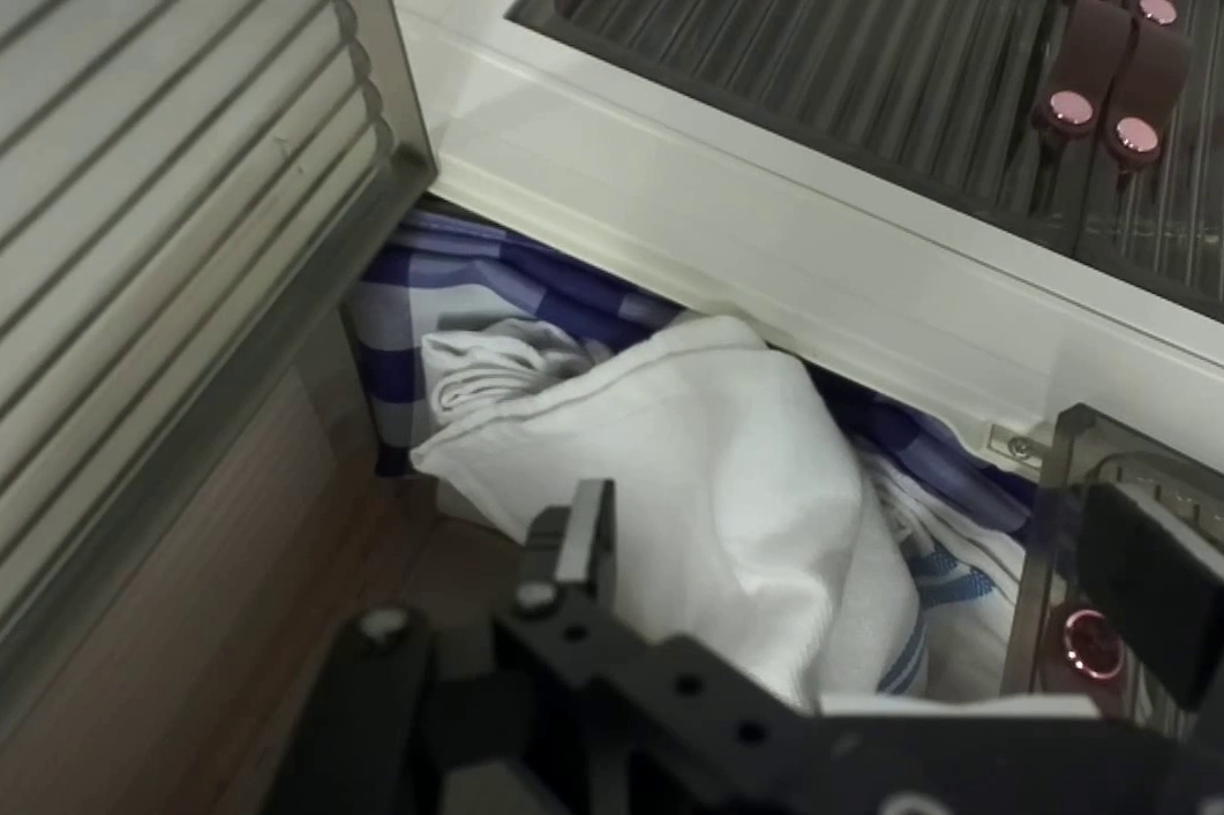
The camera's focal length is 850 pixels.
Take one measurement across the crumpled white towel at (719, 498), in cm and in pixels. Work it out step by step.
Actual size ≈ 17.0 cm
Opposite edges: (483, 333), (915, 635)
Apparent size = sqrt((915 - 483)^2 + (635 - 333)^2) = 527 px
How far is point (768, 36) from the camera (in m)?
0.289
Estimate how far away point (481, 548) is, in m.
0.492
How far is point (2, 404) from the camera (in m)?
0.151
